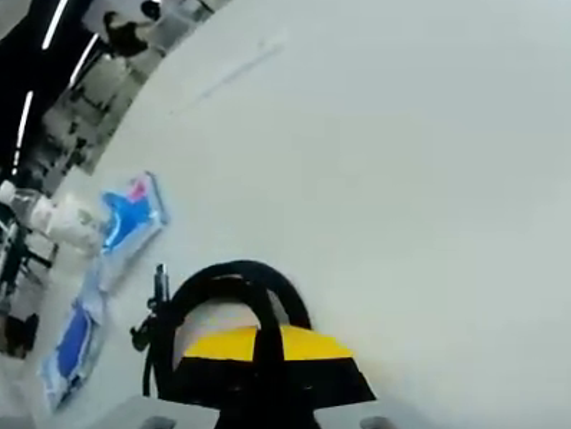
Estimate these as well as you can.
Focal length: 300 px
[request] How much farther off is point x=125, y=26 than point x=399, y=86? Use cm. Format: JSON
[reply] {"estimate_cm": 257.2}
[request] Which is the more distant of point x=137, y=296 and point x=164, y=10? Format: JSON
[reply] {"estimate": "point x=164, y=10"}
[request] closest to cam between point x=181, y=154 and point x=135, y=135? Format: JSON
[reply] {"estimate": "point x=181, y=154"}
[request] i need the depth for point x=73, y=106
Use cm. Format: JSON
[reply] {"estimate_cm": 401.6}
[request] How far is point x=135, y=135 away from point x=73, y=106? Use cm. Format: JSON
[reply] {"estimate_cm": 502.7}
